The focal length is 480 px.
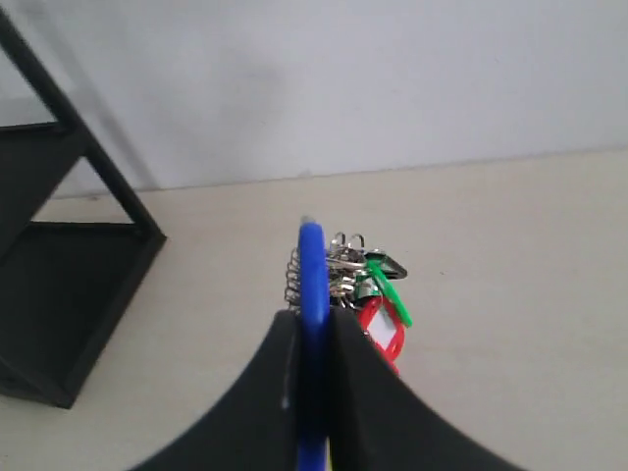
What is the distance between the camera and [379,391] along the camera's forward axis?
0.080 m

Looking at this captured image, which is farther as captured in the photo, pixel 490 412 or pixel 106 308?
pixel 106 308

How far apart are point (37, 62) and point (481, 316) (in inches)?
18.34

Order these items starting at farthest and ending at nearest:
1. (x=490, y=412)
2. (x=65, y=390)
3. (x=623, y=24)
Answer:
1. (x=65, y=390)
2. (x=623, y=24)
3. (x=490, y=412)

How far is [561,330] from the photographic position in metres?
0.421

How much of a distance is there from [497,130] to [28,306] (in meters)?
0.572

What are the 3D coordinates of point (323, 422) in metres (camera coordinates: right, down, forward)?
(0.002, 0.038, 0.090)

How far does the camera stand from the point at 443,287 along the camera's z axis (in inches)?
18.83

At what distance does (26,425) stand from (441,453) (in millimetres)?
535

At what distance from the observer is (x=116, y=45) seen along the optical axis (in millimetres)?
536

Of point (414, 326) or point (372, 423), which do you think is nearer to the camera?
point (372, 423)

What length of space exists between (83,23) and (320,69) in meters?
0.257

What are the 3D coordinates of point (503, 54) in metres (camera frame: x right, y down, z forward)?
(0.186, -0.157, 0.475)

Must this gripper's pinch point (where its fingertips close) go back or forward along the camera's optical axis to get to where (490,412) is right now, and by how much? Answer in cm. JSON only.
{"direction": "forward", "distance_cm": 26.6}

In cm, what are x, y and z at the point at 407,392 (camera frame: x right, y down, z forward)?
(1.6, 3.0, 8.2)

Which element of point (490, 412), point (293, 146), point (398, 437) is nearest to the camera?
point (398, 437)

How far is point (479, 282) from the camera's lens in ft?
1.555

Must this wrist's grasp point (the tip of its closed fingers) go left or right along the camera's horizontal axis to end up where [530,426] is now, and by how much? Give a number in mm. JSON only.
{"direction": "right", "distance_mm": 167}

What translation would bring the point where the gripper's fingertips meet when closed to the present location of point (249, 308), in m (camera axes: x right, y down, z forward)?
(-0.066, 0.068, 0.396)

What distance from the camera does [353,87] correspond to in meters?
0.528

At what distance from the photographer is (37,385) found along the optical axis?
0.459 meters

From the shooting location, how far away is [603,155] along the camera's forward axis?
1.815 feet

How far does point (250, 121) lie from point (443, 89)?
22.5 cm

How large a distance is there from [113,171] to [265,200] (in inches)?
7.46

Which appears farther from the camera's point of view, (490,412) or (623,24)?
(623,24)

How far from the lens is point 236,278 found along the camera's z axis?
55.1cm

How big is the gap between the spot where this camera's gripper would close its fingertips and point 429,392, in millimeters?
326
